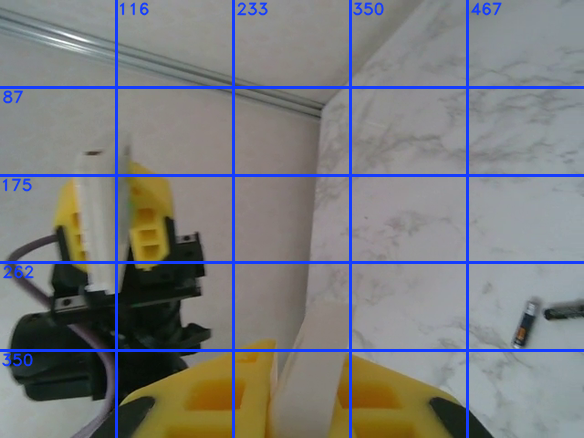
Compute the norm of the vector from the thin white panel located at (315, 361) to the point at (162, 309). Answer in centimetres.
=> 21.8 cm
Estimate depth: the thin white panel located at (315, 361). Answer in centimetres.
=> 7.0 cm
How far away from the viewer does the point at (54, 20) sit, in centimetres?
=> 69.8 cm
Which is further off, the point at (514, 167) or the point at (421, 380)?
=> the point at (421, 380)
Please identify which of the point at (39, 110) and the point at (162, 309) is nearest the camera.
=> the point at (162, 309)
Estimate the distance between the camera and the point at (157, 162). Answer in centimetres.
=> 77.1 cm
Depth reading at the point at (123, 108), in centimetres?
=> 76.4 cm
